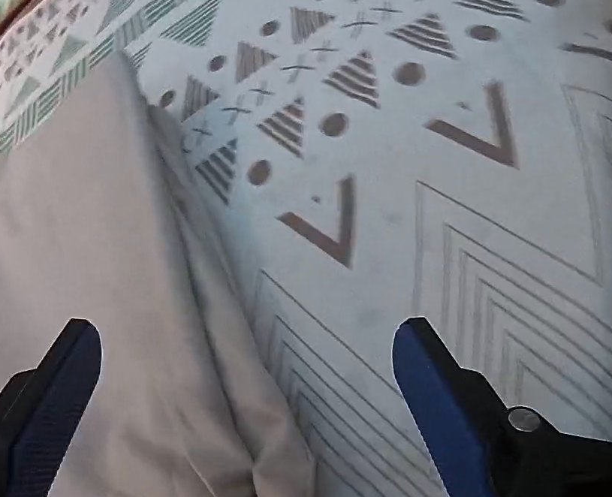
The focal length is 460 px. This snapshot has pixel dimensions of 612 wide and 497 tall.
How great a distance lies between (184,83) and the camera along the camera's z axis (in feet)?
0.996

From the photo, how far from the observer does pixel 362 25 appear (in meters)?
0.244

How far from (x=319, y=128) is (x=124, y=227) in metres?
0.111

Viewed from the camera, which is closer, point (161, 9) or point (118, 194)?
point (118, 194)

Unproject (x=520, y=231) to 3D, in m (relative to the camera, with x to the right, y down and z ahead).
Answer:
(0.081, -0.005, 0.161)

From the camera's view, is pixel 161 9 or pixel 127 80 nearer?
pixel 127 80

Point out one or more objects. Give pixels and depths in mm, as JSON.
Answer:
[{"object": "garment", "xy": [86, 258], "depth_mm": 230}, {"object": "zigzag-printed bedspread", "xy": [462, 176], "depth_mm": 182}]

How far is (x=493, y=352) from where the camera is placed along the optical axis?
15.1 centimetres

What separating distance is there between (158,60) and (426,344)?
32.3cm

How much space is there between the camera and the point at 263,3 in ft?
1.000

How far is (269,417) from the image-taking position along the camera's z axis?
0.549 feet

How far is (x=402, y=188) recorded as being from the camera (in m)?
0.193

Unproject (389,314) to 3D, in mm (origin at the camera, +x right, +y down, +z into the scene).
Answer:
(32, 25, 175)

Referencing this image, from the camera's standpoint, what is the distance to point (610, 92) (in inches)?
6.25

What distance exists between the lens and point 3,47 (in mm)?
570

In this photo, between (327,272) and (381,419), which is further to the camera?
(327,272)
